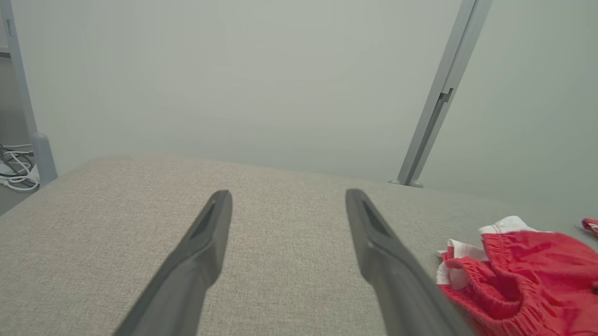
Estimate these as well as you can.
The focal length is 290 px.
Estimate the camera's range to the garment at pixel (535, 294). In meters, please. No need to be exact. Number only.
0.21
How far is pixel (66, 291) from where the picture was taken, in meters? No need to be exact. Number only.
0.21
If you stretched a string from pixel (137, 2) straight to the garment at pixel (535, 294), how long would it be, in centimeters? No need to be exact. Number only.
74
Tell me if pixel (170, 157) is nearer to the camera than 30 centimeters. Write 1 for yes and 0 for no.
0
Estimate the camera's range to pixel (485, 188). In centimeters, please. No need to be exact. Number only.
83
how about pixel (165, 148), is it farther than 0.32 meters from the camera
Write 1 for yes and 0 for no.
1
